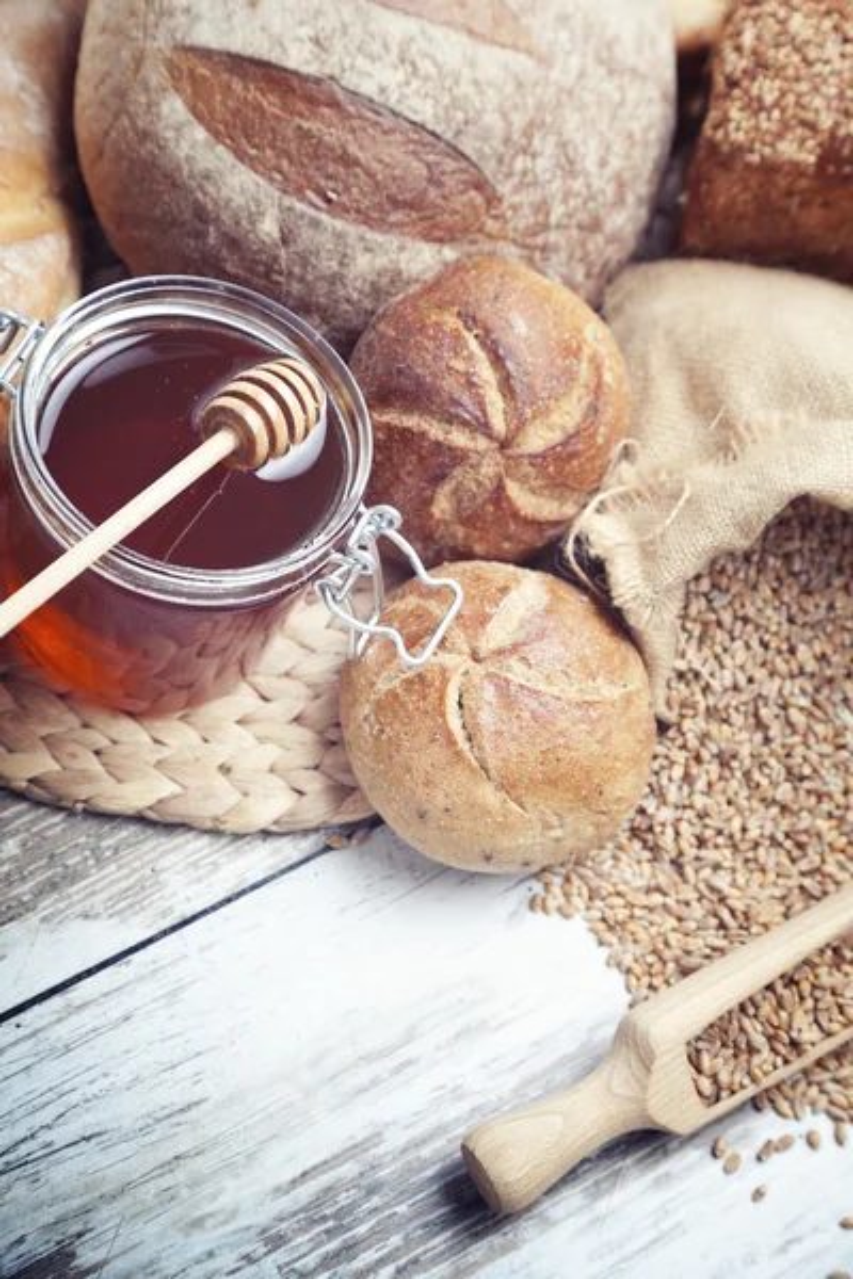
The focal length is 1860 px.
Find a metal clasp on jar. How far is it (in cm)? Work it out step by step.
Pixel: (372, 570)
Opposite edges: (355, 527), (416, 666)
Size in the image = sqrt((416 - 355)**2 + (666 - 527)**2) = 152 px
Physical size ~ 4.3 cm
Distance = focal length * physical size / size in the image = 1860 * 4.3 / 152 = 52.6 cm
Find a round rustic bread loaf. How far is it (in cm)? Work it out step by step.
Pixel: (502, 723)
Opposite edges: (342, 710), (653, 734)
Size in the image = sqrt((653 - 342)**2 + (734 - 710)**2) = 312 px
Physical size ~ 9.3 cm
Distance = focal length * physical size / size in the image = 1860 * 9.3 / 312 = 55.4 cm
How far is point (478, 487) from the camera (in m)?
0.58
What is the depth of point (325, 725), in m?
0.59
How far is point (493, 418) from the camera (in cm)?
57.0
